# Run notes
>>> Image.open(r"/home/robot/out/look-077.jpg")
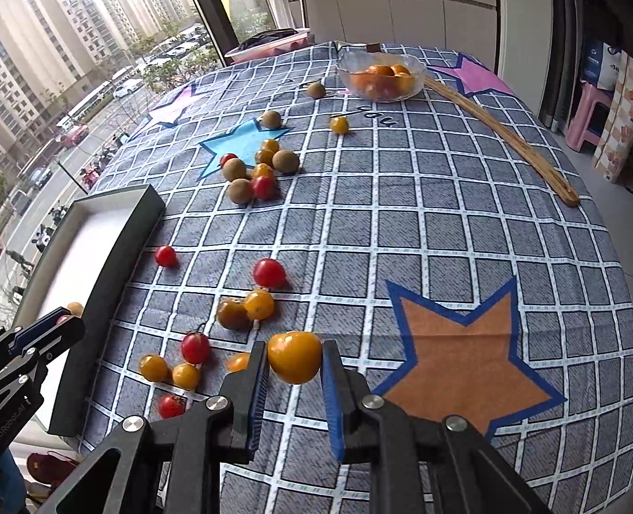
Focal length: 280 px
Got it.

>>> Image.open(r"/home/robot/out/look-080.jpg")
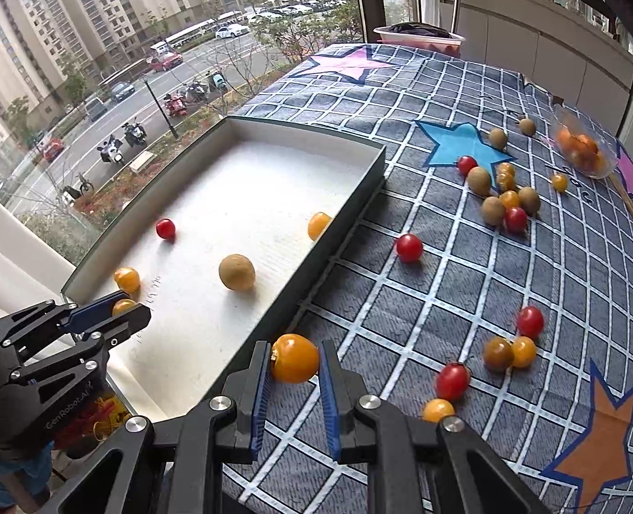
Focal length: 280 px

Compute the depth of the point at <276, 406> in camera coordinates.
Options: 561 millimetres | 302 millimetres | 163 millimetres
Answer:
163 millimetres
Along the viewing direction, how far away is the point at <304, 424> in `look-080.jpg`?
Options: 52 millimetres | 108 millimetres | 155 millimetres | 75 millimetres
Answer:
155 millimetres
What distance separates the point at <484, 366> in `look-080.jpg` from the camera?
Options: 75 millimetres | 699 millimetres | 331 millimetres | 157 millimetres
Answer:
157 millimetres
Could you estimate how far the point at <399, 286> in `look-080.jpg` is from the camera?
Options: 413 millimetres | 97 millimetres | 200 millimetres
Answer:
200 millimetres
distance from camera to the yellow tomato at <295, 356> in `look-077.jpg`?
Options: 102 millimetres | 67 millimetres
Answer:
102 millimetres
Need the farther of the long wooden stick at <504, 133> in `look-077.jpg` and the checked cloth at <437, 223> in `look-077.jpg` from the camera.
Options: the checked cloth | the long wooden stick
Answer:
the long wooden stick
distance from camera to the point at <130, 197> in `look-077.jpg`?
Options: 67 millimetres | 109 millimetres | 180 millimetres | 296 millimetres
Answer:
296 millimetres
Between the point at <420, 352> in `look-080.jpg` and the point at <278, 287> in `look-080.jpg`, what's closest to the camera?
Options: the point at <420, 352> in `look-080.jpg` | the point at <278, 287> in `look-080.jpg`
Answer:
the point at <420, 352> in `look-080.jpg`
